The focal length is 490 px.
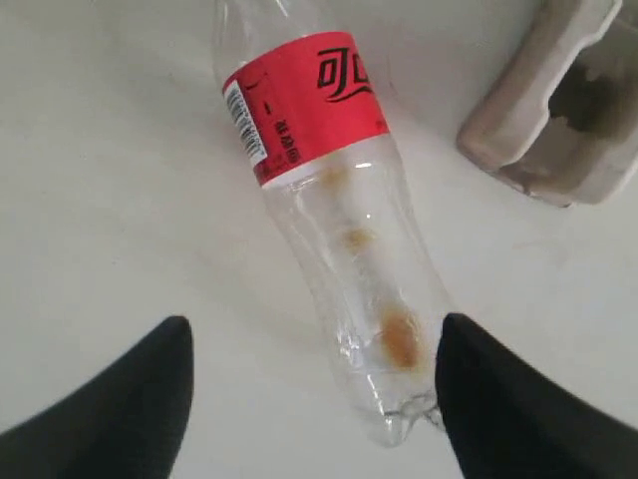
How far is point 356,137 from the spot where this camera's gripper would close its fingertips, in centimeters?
10.0

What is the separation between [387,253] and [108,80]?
17.9cm

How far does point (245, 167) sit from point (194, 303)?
0.261 ft

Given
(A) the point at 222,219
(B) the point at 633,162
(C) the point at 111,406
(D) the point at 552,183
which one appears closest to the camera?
(C) the point at 111,406

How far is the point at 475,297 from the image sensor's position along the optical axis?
24.9 cm

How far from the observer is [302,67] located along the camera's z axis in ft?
0.633

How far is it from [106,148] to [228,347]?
128 mm

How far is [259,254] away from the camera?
0.859 feet

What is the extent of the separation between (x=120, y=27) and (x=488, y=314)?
24.5 cm

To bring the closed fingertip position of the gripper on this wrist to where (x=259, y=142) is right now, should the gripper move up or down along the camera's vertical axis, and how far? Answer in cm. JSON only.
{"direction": "up", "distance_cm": 6.4}

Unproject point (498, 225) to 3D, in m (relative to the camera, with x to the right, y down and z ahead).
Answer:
(0.090, 0.003, 0.246)

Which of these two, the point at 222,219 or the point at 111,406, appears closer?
the point at 111,406

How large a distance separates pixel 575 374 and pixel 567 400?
0.627 feet

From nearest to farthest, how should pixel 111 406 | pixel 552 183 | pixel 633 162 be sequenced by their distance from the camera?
pixel 111 406, pixel 633 162, pixel 552 183

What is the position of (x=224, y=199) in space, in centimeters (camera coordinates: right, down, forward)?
(-5.0, -1.1, 26.3)

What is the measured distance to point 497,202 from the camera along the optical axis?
0.245 meters

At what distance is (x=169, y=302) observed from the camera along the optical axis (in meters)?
0.270

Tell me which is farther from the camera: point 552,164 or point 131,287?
point 131,287

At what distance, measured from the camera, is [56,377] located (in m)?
0.281

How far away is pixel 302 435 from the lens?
0.867ft

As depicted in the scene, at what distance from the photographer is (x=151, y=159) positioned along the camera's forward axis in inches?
10.51

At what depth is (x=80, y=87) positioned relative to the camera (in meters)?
0.270

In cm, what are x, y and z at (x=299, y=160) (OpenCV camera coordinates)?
(-0.7, -2.3, 19.5)

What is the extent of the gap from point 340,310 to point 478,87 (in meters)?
0.129

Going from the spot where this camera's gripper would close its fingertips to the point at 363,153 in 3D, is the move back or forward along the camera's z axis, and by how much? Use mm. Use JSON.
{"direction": "forward", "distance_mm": 77}

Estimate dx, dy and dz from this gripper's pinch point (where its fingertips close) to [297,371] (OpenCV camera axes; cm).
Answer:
(-1.0, 4.9, 14.3)
